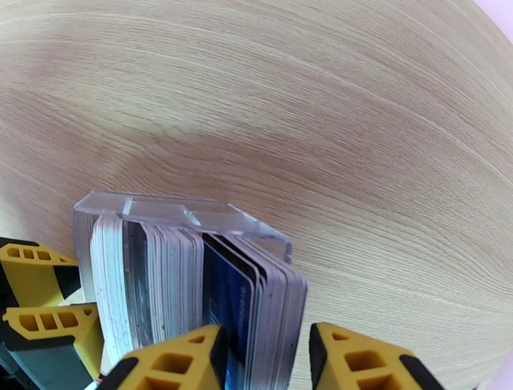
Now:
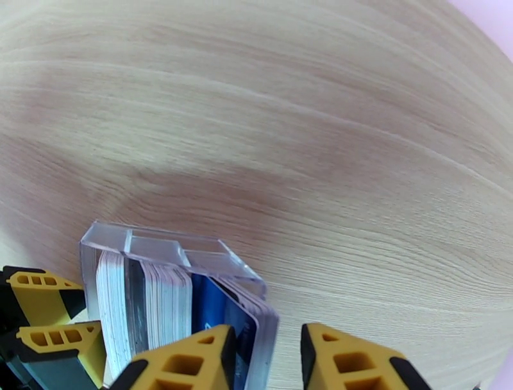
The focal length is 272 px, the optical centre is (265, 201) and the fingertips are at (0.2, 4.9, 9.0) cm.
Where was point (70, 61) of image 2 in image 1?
[95, 13]
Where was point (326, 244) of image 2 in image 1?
[359, 224]
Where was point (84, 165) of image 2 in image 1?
[100, 120]
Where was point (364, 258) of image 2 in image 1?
[394, 242]
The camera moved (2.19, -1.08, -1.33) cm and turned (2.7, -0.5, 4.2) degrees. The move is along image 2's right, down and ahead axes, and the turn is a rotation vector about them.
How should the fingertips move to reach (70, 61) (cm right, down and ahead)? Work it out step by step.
Match in image 1: (95, 13)
Lens distortion: too large to triangulate
Estimated depth ≈ 14.5 cm
Right of the camera ≈ -15.5 cm
Down from the camera ≈ -11.1 cm
Offset = (right, down, depth) - fingertips = (-15.5, -11.1, 14.5) - (0.2, 4.9, 9.0) = (-15.7, -16.0, 5.5) cm
Between the fingers? no
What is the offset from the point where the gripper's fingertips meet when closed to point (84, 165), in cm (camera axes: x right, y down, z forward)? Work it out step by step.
Match in image 1: (100, 120)
Lens distortion: too large to triangulate
Estimated depth ≈ 15.4 cm
Right of the camera ≈ -12.6 cm
Down from the camera ≈ -2.6 cm
Offset = (right, down, depth) - fingertips = (-12.6, -2.6, 15.4) - (0.2, 4.9, 9.0) = (-12.8, -7.5, 6.4) cm
Between the fingers? no
